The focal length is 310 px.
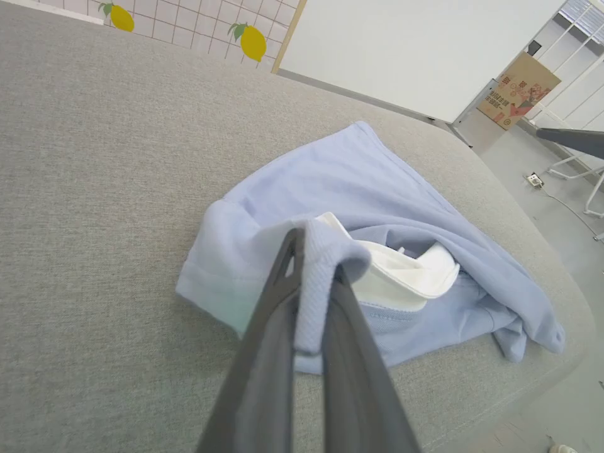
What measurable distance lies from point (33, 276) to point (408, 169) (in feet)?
1.34

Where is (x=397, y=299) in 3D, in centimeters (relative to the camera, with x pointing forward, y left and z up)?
(22.9, -7.0, -5.4)

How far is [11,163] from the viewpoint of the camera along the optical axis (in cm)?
19.0

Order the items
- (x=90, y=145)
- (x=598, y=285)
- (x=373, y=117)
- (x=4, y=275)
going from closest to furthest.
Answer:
(x=4, y=275)
(x=90, y=145)
(x=373, y=117)
(x=598, y=285)

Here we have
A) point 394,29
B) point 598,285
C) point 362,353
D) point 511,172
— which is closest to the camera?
point 362,353

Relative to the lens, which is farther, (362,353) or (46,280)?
(46,280)

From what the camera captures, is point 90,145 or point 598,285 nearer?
point 90,145

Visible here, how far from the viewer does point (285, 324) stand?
0.07 metres

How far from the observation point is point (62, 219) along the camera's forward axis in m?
0.19

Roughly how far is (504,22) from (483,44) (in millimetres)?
107

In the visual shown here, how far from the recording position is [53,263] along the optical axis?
0.17 metres

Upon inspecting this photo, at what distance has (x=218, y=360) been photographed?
0.19 meters

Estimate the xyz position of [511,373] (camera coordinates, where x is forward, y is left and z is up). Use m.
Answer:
(0.326, -0.222, -0.156)

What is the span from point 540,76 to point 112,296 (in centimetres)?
308.0

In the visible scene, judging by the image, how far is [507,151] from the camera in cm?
217.6

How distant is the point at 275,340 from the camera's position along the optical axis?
0.07 metres

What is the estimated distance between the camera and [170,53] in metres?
0.35

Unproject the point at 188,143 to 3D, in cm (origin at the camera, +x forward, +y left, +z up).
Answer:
(26.8, 10.1, 7.4)

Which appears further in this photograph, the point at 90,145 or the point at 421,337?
the point at 421,337

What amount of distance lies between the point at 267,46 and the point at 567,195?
2388 mm

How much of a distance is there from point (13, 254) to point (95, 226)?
4.4 centimetres

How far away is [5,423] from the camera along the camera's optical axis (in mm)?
135

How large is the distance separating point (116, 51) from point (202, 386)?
33.5cm
